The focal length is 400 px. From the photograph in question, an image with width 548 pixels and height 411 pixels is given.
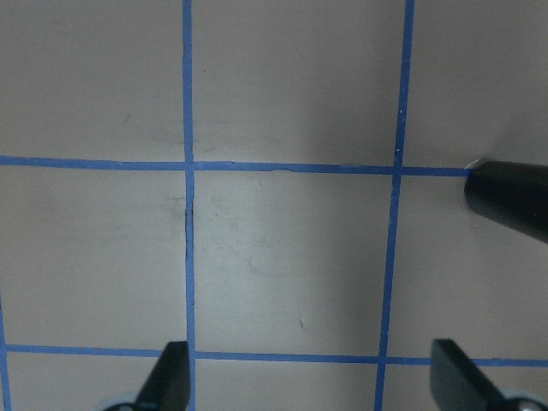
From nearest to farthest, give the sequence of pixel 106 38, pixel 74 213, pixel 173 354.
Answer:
pixel 173 354, pixel 106 38, pixel 74 213

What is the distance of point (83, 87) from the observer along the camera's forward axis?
0.446 meters

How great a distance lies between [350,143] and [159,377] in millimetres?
376

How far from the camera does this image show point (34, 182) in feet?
1.525

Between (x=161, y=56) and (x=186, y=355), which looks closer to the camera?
(x=186, y=355)

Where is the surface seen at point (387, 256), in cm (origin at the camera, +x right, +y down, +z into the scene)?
(13.2, 6.2, 47.7)

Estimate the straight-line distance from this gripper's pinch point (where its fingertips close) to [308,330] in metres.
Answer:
0.349

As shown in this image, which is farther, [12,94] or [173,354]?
[12,94]

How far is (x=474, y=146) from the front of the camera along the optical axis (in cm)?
45.4

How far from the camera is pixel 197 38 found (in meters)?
0.436

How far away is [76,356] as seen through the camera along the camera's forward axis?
0.502m

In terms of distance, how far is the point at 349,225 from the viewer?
1.545 ft

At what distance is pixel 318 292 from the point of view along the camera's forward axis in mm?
486

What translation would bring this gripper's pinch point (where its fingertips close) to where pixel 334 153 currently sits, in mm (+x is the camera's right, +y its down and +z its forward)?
(53, -117, 296)

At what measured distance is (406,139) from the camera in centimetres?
45.3

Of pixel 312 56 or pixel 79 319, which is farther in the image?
pixel 79 319

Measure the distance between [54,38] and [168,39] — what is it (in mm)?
127

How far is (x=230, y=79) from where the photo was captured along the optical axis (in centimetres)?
44.3

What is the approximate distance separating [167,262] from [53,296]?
15.0 centimetres

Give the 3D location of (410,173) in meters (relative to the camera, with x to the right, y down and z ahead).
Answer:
(0.154, -0.036, 0.460)

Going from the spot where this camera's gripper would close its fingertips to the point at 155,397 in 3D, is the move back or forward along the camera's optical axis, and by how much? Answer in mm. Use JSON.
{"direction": "back", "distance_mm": 50}

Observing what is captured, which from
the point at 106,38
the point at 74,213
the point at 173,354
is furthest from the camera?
the point at 74,213

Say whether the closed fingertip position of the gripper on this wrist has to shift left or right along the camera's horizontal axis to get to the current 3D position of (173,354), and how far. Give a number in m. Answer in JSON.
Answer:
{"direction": "left", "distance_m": 0.047}

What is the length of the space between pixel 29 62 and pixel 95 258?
0.771 feet

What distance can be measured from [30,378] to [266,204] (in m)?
0.383

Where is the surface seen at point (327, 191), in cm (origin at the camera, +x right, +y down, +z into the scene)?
(5.8, -1.6, 46.4)

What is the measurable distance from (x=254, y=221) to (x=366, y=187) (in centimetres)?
13.7
